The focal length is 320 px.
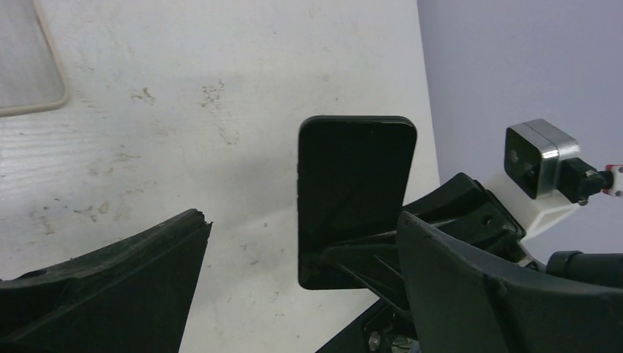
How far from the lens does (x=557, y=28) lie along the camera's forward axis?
564 mm

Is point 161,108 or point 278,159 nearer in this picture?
point 161,108

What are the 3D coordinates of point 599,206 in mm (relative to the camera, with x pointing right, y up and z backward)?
(531, -47, -575)

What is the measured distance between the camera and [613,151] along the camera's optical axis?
21.54 inches

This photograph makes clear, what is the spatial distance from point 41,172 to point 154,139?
8.8 centimetres

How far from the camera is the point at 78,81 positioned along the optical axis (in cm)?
25.6

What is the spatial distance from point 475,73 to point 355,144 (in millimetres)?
611

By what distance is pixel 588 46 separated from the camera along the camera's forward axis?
542mm

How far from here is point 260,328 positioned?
373mm

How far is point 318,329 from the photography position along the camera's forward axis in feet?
1.44

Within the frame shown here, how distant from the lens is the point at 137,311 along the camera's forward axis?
3.60 inches

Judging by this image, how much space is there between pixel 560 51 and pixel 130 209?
725 mm

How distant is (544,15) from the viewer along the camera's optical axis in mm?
572

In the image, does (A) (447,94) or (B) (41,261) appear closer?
(B) (41,261)

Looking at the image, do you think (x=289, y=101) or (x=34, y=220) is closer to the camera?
(x=34, y=220)

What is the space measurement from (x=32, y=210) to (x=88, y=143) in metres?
0.06

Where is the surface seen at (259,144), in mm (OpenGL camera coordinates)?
(-59, 43, -378)

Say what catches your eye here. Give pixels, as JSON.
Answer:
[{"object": "empty clear phone case", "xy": [26, 65]}]
